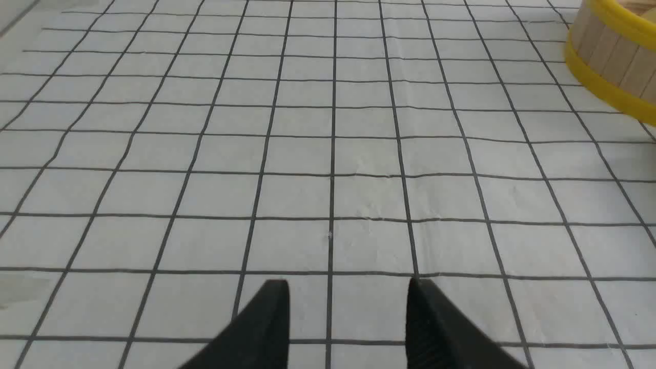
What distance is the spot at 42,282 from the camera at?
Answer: 253 mm
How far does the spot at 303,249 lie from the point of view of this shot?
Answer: 271 mm
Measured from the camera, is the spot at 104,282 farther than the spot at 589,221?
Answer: no
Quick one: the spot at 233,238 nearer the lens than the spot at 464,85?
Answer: yes
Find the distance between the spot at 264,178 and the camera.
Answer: 315 mm
